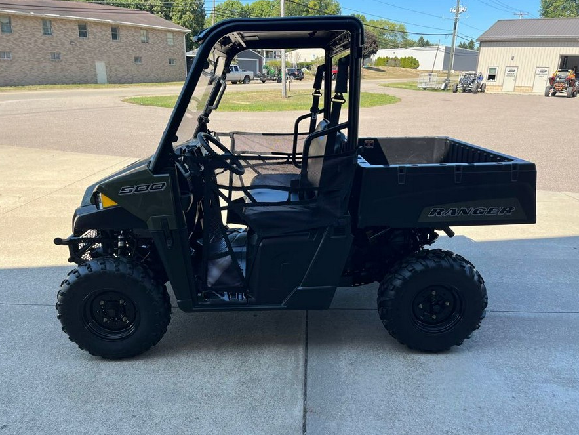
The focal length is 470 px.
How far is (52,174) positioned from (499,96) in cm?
2906

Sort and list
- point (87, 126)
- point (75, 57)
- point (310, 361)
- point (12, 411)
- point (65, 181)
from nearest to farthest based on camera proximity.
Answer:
point (12, 411) < point (310, 361) < point (65, 181) < point (87, 126) < point (75, 57)

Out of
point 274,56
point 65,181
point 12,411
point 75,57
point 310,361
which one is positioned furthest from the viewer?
point 75,57

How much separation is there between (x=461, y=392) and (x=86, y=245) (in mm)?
2587

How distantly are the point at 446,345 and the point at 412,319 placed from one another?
0.95 feet

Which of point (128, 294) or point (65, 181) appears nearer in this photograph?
point (128, 294)

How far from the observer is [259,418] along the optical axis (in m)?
2.55

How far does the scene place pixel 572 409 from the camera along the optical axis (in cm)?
260

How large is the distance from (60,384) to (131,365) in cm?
41

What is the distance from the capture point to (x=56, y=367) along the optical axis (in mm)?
2985

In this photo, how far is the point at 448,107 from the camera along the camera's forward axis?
2159 centimetres

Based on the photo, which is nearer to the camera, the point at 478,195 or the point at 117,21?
the point at 478,195

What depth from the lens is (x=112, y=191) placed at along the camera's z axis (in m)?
2.77

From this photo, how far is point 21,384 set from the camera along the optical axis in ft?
9.23

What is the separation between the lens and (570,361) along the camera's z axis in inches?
120

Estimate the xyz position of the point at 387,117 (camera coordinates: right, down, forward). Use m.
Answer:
(3.49, -3.53, 16.70)

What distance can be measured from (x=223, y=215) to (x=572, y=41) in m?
38.3

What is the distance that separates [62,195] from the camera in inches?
269

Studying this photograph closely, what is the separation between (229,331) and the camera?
3.42 m

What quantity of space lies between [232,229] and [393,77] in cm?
5938

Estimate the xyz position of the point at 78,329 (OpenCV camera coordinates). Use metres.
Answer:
(-1.33, 0.71, 2.96)

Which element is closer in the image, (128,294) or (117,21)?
(128,294)

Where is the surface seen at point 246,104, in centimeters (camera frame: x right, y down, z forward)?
(-168, -445, 1858)
